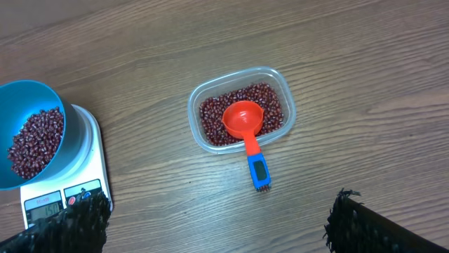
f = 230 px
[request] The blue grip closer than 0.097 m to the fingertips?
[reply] no
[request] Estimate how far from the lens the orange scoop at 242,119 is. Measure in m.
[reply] 0.381 m
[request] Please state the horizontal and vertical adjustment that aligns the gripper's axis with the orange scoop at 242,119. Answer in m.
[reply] right 0.031 m / down 0.079 m
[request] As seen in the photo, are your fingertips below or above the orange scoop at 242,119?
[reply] below
